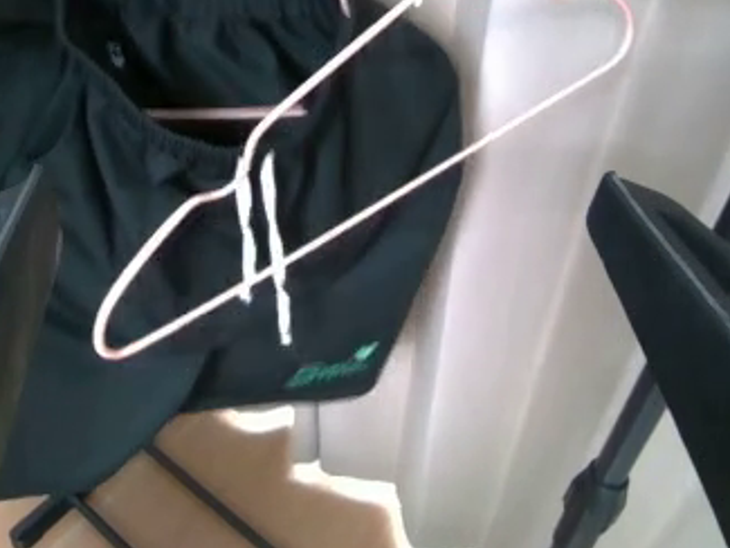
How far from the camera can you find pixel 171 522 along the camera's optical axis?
1.323 meters

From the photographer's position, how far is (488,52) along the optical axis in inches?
27.12

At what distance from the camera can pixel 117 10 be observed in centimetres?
48.4

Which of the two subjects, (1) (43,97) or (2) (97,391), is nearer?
(1) (43,97)

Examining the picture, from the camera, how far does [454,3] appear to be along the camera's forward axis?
0.680 m

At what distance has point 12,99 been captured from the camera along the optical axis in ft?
1.496

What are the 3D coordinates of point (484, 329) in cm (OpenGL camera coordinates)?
(14.5, -6.8, -93.3)

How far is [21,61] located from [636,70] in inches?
19.30

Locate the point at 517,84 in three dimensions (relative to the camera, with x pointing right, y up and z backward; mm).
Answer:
(142, 180, -696)

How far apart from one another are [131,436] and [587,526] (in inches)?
15.91

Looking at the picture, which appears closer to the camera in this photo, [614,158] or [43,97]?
[43,97]

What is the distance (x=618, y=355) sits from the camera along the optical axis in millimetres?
819

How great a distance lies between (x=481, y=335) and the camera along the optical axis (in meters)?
0.943

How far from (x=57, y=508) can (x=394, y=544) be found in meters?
0.623

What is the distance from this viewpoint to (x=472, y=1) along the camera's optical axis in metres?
0.667

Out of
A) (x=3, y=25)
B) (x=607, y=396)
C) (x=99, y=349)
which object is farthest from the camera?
(x=607, y=396)

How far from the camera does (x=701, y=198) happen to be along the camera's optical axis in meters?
0.650

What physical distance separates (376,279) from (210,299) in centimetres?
15.4

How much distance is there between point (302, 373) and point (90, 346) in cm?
22.0

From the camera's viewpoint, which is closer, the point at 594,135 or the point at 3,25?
the point at 3,25

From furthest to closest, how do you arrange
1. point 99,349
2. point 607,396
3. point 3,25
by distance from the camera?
1. point 607,396
2. point 99,349
3. point 3,25

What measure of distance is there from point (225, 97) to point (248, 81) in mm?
21

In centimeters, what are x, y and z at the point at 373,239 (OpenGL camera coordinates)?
(0.5, 3.0, -63.1)
